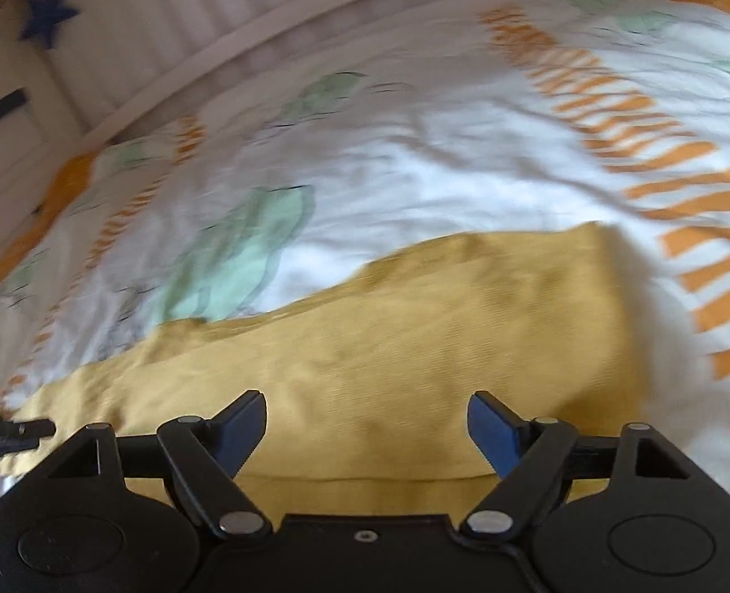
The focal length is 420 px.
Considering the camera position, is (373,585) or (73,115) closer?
(373,585)

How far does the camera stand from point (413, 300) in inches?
9.23

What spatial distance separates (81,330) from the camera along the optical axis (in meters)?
0.48

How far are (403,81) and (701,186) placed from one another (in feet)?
1.78

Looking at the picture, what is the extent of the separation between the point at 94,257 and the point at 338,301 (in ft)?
2.20

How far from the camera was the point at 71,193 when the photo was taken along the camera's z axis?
1.01 m

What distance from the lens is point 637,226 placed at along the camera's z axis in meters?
0.21

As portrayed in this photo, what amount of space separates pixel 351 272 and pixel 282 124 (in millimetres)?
570

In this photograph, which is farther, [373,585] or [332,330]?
[332,330]

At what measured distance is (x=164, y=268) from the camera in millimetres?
512

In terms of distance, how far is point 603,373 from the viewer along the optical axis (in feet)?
0.52

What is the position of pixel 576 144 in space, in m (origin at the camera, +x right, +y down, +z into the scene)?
(0.175, -0.126, 0.304)

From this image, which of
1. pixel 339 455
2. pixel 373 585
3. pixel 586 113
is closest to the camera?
pixel 373 585

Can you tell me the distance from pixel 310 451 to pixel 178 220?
21.12 inches

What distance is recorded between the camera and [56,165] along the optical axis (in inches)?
41.47

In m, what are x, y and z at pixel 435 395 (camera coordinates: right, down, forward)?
(0.033, 0.045, 0.189)

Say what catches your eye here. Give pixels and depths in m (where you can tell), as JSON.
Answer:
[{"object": "blue star", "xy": [48, 16]}, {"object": "bedcover", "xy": [420, 169], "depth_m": 0.366}]

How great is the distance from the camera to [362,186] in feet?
1.30
